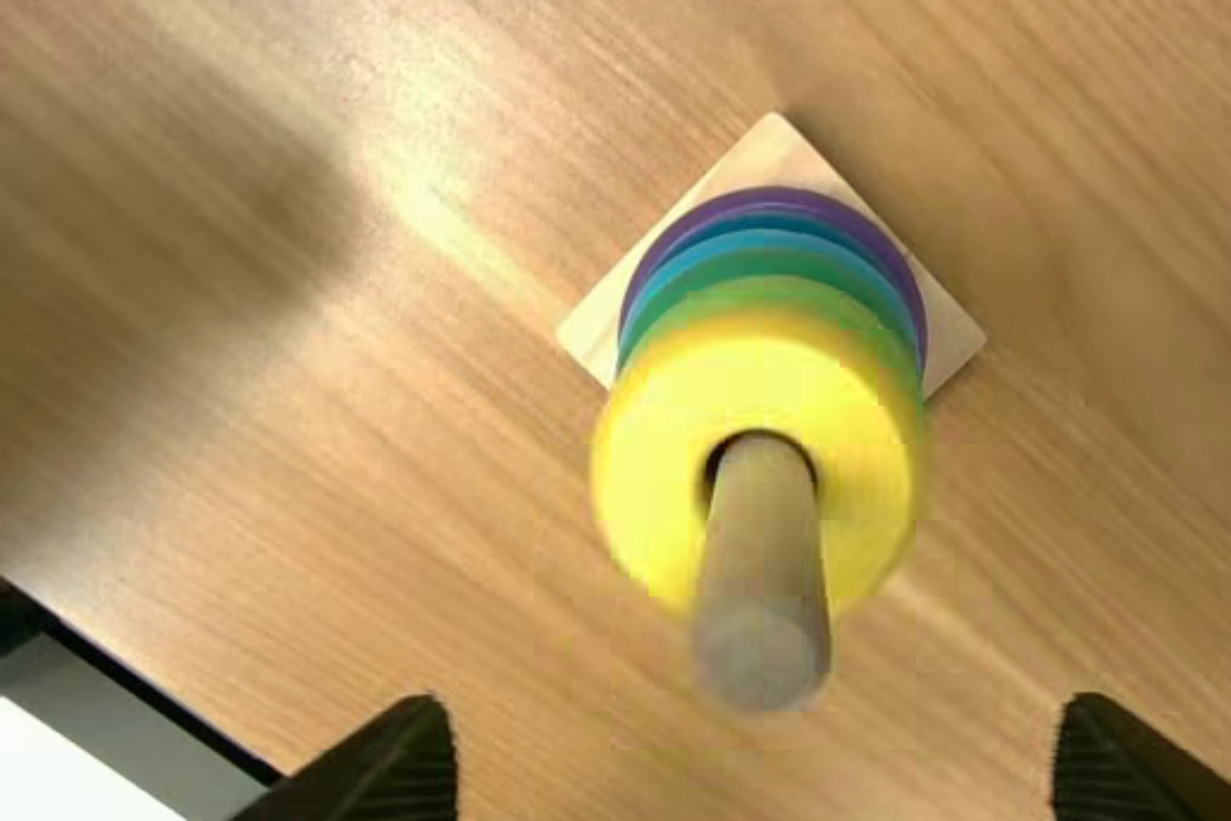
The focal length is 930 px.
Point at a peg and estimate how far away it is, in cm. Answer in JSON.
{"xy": [764, 585], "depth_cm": 9.1}
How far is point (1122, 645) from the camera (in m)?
0.29
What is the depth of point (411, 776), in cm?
8.5
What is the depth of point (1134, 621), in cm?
28.9
